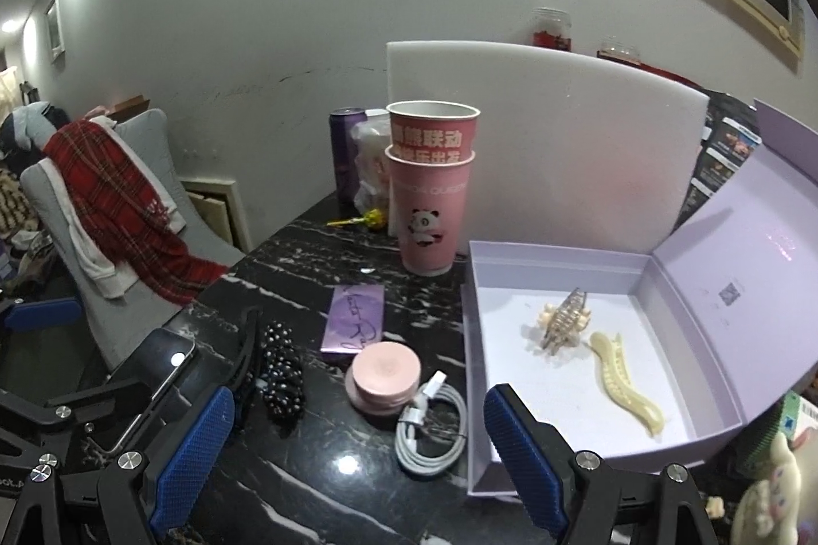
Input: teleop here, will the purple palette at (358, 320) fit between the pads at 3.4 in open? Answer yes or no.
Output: Yes
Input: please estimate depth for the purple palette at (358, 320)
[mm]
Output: 317 mm
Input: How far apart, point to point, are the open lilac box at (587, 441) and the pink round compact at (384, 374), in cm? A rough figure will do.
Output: 17 cm
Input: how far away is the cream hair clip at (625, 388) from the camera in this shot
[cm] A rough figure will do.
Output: 22 cm
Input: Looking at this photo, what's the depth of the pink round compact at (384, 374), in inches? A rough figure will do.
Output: 10 in
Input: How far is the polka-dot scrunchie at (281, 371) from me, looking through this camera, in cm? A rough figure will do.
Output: 27 cm
